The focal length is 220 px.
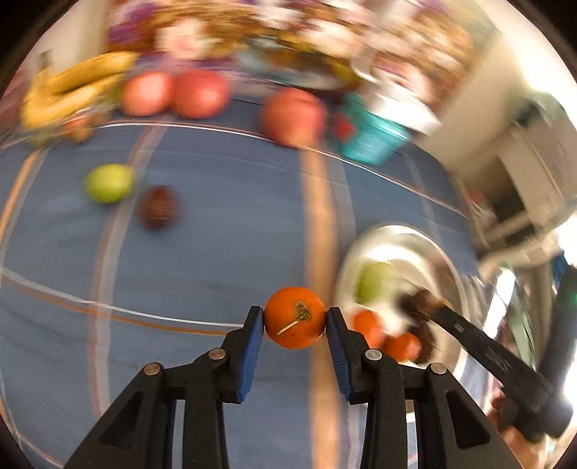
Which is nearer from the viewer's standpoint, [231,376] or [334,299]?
[231,376]

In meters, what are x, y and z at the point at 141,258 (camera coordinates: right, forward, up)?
(-0.128, 0.157, -0.004)

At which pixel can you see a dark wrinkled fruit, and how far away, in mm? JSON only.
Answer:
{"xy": [158, 207], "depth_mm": 154}

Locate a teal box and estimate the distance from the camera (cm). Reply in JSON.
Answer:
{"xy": [370, 139], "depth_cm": 25.4}

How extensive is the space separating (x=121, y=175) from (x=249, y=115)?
18.8 cm

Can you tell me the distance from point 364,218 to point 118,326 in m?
0.275

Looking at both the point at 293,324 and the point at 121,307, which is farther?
the point at 121,307

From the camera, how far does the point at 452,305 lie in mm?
253

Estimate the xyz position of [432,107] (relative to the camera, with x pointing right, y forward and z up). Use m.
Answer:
(0.247, 0.268, 0.255)

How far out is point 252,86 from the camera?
0.249m

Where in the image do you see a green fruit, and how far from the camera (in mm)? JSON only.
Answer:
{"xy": [108, 182], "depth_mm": 139}

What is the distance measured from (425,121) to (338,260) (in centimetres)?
23.7

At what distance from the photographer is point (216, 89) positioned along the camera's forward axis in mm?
199

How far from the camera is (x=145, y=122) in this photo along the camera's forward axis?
0.646ft

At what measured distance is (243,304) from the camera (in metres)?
0.177

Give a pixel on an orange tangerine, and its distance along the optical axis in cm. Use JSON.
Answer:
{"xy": [295, 318], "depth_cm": 10.5}

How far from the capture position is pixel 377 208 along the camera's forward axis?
10.64 inches

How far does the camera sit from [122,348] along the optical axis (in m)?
0.127

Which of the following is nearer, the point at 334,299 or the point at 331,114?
the point at 334,299

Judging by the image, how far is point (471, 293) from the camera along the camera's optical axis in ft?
0.999

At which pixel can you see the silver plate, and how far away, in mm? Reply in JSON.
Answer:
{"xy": [438, 253], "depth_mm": 257}

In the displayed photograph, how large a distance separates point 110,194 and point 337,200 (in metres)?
0.239
